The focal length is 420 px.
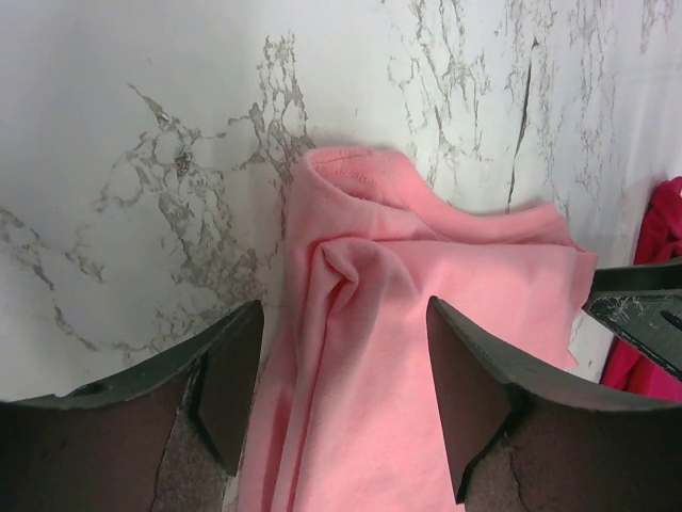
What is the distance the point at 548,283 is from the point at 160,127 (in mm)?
211

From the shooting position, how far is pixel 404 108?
0.586 ft

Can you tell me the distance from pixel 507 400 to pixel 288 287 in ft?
0.326

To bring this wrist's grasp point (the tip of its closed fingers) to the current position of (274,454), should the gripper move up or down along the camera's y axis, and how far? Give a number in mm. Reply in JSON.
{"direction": "down", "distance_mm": 54}

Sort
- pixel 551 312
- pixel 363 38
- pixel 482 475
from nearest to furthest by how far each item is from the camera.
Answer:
pixel 482 475, pixel 363 38, pixel 551 312

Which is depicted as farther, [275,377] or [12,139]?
[275,377]

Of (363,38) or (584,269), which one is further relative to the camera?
(584,269)

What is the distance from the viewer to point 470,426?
0.096m

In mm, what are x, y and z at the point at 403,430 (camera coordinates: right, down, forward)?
(25, 78, 189)

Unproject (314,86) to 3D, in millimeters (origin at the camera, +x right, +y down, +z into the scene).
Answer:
(-12, -62, 151)

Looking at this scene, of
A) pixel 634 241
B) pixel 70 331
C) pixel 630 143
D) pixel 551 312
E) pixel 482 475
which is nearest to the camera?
pixel 482 475

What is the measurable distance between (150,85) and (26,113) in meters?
0.031

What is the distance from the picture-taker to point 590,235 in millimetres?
317

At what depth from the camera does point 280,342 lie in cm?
16.0

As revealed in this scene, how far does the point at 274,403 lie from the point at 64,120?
0.111 m

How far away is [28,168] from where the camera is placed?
0.105 m

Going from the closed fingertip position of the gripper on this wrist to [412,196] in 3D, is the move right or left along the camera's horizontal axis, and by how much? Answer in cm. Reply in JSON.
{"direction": "right", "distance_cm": 3.0}

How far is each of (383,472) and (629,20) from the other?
337 mm

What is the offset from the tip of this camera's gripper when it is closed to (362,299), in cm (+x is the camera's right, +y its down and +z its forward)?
(0.7, -0.4, 0.2)

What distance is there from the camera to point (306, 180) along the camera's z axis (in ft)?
0.479

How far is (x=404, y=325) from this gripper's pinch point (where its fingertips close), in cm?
3.3

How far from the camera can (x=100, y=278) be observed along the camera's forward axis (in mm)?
120

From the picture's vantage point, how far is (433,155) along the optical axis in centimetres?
19.5

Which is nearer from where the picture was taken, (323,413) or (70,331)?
(70,331)

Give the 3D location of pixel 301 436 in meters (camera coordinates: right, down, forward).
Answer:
(-0.017, 0.066, 0.152)

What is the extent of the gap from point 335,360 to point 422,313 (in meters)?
0.046

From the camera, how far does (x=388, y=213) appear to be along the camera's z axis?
0.164 metres
